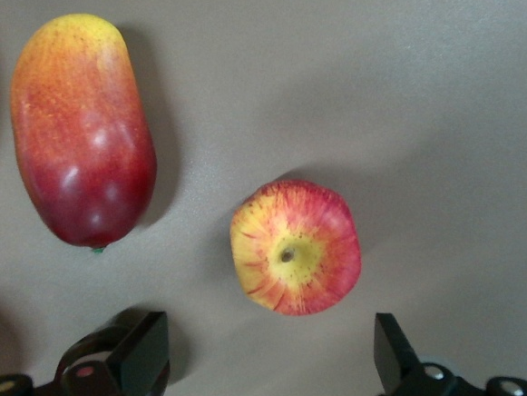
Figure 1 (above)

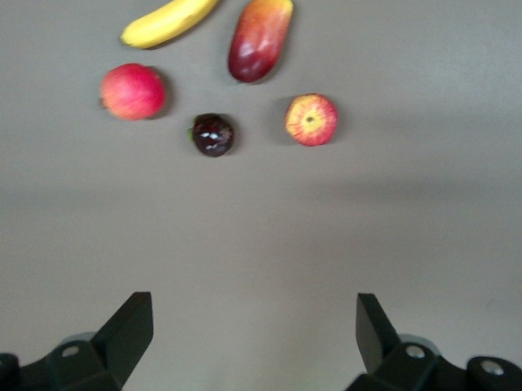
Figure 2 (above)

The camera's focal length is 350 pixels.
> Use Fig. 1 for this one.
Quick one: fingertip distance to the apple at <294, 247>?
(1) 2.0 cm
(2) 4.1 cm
2
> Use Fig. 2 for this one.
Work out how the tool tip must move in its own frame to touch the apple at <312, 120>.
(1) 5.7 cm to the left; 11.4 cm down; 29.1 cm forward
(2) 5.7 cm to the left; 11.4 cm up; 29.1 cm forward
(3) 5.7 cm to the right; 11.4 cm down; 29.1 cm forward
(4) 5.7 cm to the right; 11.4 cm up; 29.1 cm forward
4
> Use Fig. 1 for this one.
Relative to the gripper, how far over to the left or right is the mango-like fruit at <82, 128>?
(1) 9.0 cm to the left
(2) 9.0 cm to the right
1
